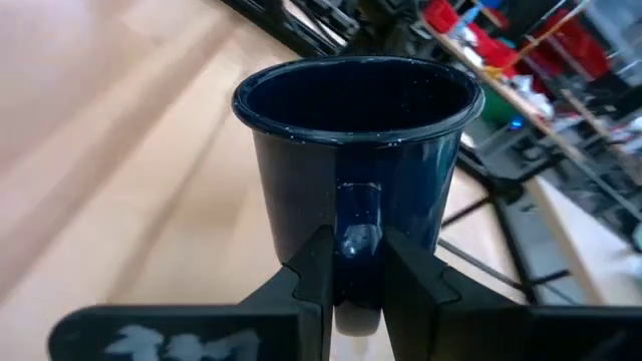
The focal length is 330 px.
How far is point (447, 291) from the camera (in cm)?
6.2
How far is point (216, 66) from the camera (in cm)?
36.9
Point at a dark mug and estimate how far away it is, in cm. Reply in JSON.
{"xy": [357, 119], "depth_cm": 17.4}
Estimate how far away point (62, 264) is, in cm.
18.2
